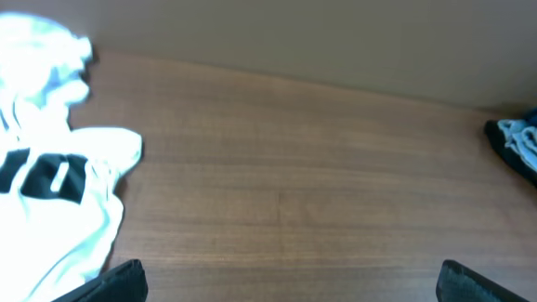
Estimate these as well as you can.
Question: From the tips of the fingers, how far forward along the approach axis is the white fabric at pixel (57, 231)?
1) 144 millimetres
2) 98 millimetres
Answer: 1

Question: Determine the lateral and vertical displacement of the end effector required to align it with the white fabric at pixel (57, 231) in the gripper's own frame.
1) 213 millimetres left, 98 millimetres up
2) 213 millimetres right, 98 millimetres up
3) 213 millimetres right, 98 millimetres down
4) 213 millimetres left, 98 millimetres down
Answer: 4

